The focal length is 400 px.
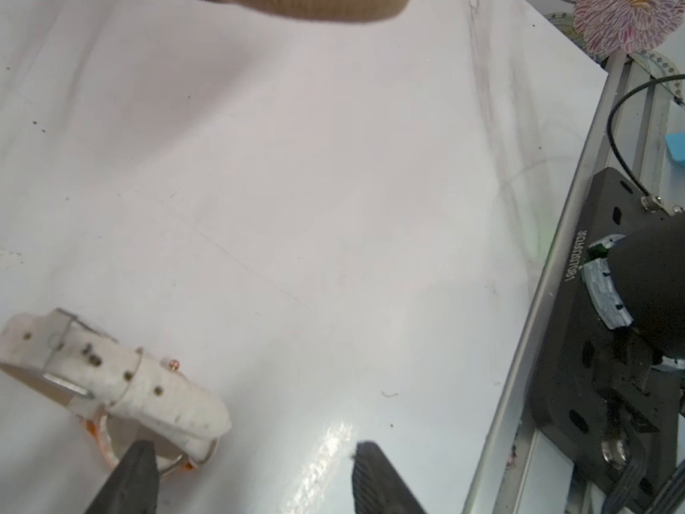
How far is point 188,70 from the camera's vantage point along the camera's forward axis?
0.584ft

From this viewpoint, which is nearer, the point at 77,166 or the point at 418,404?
the point at 77,166

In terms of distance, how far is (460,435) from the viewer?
175 millimetres

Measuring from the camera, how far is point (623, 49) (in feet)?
1.471

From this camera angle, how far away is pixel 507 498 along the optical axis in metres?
0.176

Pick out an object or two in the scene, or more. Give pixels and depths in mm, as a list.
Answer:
- white-strapped watch (114, 381): 72 mm

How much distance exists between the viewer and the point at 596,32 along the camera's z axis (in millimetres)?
448

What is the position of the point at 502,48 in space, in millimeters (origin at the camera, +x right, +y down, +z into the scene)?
(119, -151, 332)

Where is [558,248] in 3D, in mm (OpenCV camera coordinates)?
(120, -6, 258)

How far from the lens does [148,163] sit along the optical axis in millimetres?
150

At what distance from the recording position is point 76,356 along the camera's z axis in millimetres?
69

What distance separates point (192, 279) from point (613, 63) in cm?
45.9

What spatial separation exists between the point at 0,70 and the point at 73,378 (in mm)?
138

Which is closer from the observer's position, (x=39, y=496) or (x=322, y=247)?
(x=39, y=496)

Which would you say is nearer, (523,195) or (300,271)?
(300,271)

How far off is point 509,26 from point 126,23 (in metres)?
0.306

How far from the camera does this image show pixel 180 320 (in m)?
0.135

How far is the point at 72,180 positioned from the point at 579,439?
226mm
